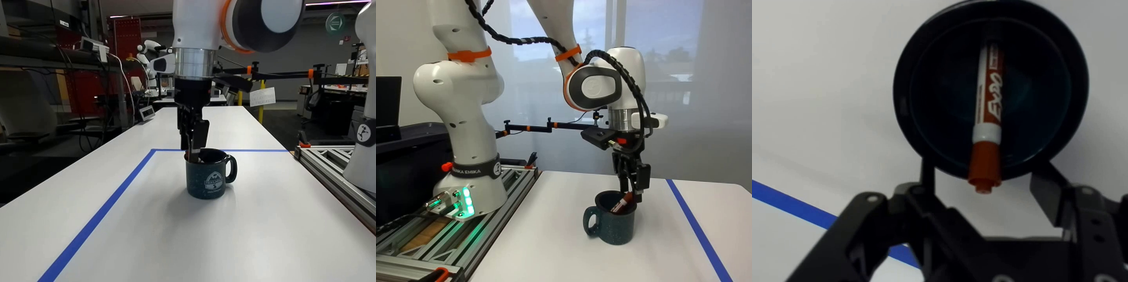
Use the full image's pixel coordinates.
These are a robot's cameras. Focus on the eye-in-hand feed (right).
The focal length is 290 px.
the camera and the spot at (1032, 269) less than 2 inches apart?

no

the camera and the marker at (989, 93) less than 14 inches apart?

yes

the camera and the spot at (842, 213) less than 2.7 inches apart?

no

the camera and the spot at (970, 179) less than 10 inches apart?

yes

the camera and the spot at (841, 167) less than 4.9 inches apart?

no

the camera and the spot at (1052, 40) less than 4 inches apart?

no

